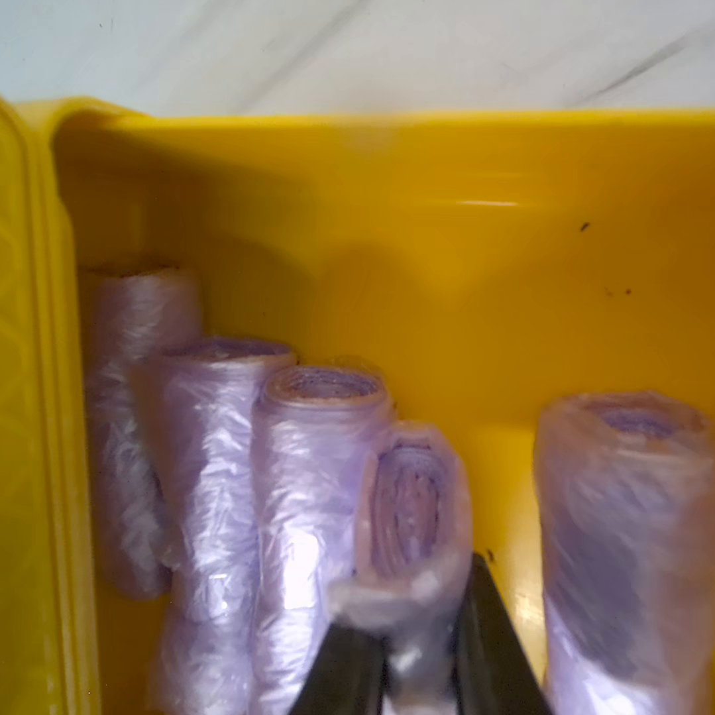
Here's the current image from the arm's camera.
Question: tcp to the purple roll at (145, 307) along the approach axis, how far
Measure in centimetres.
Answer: Approx. 4.2 cm

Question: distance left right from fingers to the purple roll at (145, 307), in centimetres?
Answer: Left: 7.2 cm

